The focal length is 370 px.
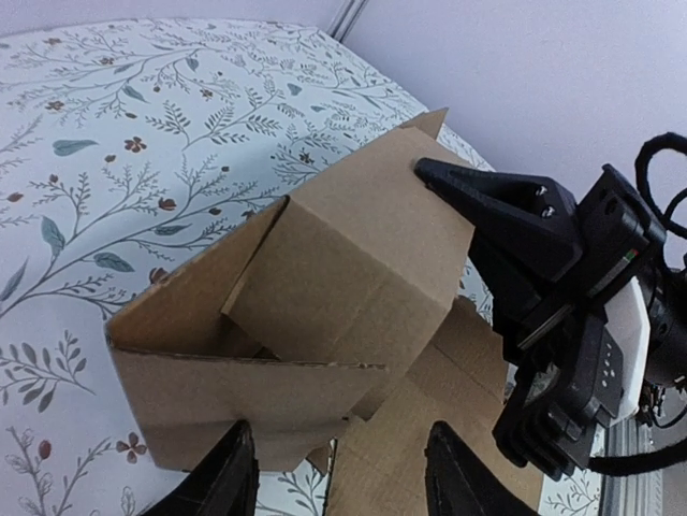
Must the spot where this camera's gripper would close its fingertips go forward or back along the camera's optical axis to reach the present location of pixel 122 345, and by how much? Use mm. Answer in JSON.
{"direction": "back", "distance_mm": 25}

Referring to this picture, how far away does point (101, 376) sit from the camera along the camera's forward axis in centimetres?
13.1

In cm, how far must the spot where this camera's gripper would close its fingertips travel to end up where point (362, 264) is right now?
5.0

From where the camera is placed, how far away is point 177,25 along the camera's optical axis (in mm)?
367

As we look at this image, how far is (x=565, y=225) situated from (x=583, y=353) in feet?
0.21

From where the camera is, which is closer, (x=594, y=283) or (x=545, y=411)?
(x=545, y=411)

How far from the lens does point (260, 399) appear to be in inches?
3.35

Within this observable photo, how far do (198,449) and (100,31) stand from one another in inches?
16.18

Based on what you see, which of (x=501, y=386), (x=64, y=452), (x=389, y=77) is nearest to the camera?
(x=64, y=452)

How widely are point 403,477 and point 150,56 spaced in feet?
1.34

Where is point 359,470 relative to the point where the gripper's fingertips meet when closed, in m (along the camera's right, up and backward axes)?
(0.009, -0.057, -0.069)

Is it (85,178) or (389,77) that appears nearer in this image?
(85,178)

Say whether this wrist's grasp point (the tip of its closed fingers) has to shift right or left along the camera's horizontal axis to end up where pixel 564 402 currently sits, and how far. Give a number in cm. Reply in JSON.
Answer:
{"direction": "right", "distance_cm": 5.6}

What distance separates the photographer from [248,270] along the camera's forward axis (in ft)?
0.35

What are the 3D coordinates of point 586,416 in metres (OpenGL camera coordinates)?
(0.062, -0.041, -0.071)

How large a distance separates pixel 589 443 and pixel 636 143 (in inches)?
24.29

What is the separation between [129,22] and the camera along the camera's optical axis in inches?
12.74

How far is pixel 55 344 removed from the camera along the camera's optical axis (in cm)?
12.7

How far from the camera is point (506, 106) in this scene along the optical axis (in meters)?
0.56

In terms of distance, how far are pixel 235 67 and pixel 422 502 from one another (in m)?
0.42

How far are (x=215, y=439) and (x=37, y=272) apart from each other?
12.8cm

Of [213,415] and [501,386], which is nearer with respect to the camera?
[213,415]

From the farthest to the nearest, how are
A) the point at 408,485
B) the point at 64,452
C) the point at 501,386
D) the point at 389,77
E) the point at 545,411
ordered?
the point at 389,77, the point at 501,386, the point at 408,485, the point at 64,452, the point at 545,411

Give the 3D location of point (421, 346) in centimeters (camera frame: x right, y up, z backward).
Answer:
(2.3, -2.7, -10.1)

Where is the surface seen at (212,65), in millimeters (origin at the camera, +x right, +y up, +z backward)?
(-136, 198, -338)

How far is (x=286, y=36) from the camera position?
0.50 m

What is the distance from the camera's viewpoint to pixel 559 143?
1.735ft
